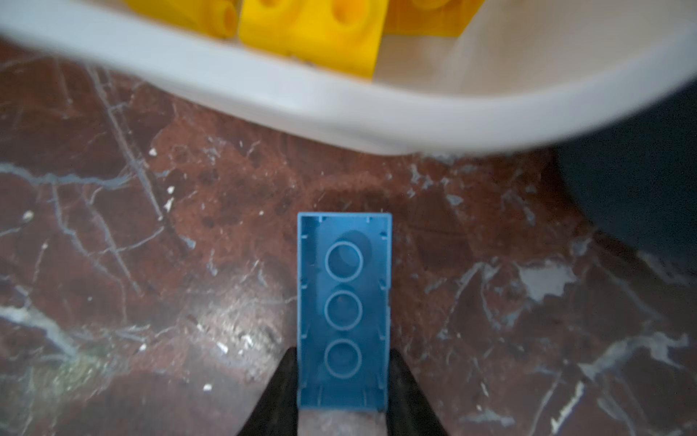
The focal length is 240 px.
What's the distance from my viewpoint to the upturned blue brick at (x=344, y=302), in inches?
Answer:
It's about 3.4 in away.
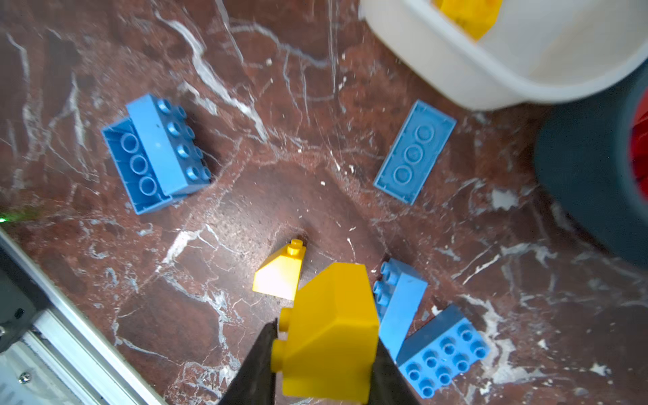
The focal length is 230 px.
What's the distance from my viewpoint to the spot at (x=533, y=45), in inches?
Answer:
It's about 6.4 in away.
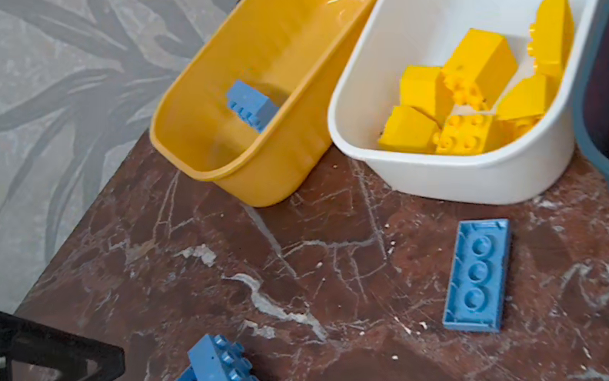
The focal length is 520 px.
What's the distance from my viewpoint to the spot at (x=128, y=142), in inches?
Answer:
It's about 28.7 in away.
